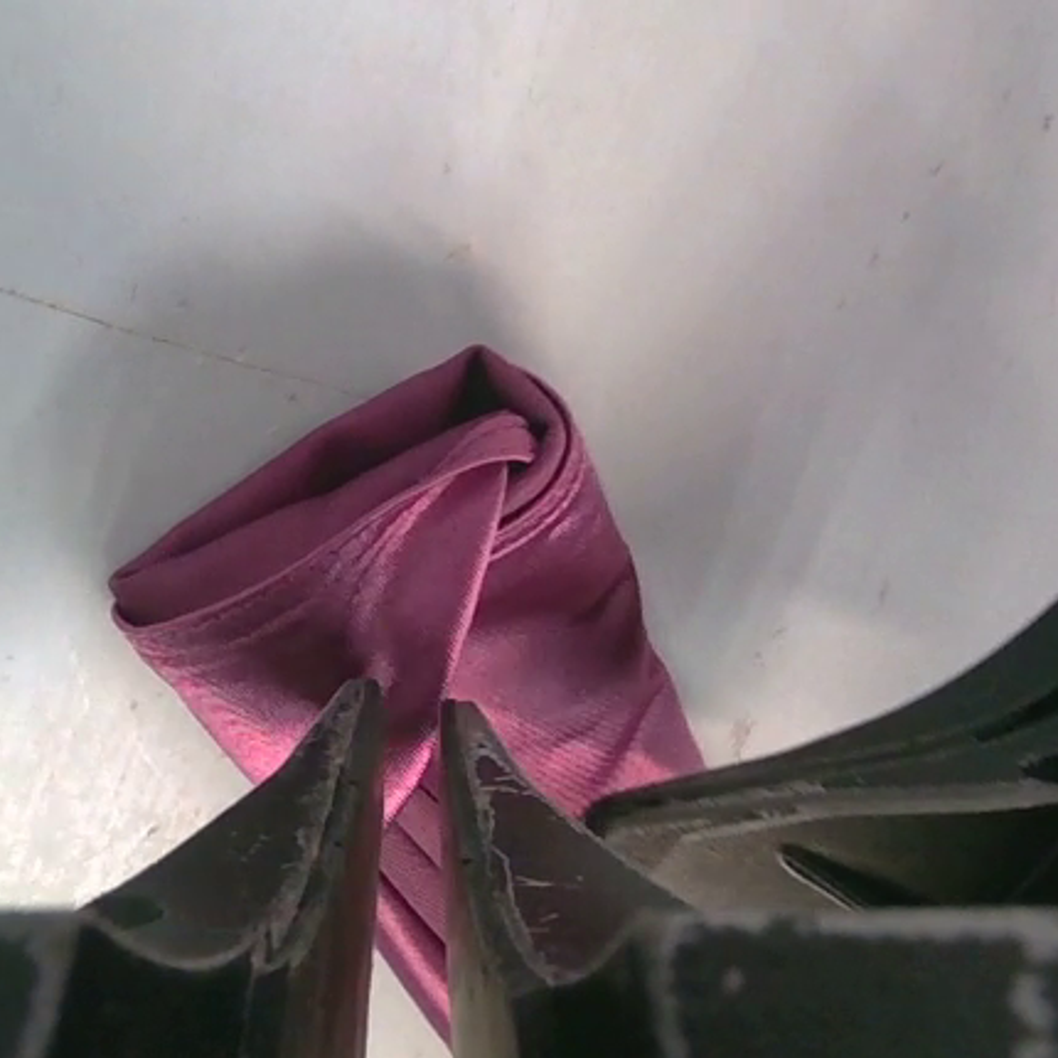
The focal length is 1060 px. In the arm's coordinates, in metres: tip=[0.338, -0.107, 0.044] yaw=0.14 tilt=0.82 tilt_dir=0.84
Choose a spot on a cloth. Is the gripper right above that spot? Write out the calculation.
Cloth: at (412, 559)
Going straight down, the gripper lands at: (323, 673)
Error right in the picture ≈ 0.016 m
Error up in the picture ≈ 0.015 m
Picture right, in the arm's axes = (cos(yaw), sin(yaw)) = (cos(0.14), sin(0.14)) = (0.990, 0.140)
Picture up, in the arm's axes = (-sin(yaw), cos(yaw)) = (-0.140, 0.990)
Move = error right × picture right + error up × picture up = 0.016 × (0.990, 0.140) + 0.015 × (-0.140, 0.990) = (0.014, 0.017) m
Target = tip + move = (0.338, -0.107) + (0.014, 0.017) = (0.352, -0.090) m
Distance to move = √(0.014² + 0.017²) = 0.022 m
Lined up (within 0.02 m)? 0.022 ≥ 0.02, so no
